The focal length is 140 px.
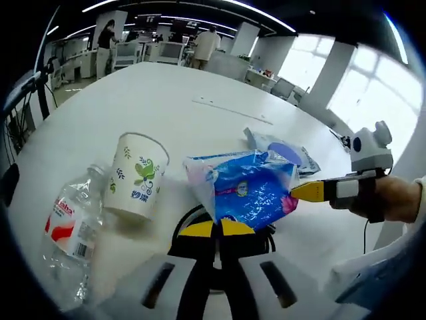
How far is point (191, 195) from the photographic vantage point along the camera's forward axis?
0.185 meters

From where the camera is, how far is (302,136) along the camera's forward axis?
510 millimetres

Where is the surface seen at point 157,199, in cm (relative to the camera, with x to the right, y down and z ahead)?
(-7.7, 5.3, 16.3)

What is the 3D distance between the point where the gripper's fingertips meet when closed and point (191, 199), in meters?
0.065

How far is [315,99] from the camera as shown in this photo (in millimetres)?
2280

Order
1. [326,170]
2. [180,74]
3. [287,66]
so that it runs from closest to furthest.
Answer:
[326,170] → [180,74] → [287,66]

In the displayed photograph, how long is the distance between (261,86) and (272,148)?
3060 mm

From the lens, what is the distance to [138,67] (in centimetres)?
58.3

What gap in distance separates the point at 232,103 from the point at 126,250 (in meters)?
0.513

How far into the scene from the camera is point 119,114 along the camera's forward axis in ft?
0.837

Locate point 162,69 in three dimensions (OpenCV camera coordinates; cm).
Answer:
(-30.2, -48.8, 62.1)

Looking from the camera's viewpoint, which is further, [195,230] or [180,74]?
[180,74]

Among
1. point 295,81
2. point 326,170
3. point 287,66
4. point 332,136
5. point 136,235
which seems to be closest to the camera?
point 136,235

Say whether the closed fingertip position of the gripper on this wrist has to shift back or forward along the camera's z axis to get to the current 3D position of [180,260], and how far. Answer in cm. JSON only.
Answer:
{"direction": "back", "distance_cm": 7.2}

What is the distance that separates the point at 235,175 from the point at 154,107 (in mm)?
283

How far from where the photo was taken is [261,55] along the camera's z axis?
469.5 cm

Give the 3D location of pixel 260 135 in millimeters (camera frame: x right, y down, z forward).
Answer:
(107, -58, 334)

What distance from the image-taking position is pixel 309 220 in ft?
0.686

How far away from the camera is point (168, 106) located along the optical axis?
0.336 meters

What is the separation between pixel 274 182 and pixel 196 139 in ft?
0.552

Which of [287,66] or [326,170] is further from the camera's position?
[287,66]

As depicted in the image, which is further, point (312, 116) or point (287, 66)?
point (287, 66)

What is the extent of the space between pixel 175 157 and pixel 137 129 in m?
0.107

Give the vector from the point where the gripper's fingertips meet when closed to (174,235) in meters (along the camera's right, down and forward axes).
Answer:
(-0.045, 0.034, 0.008)

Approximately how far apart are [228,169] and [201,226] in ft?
0.243

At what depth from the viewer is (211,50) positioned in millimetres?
2025

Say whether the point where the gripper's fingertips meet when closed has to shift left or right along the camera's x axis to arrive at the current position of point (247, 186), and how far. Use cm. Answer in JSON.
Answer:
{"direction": "right", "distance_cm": 3.6}
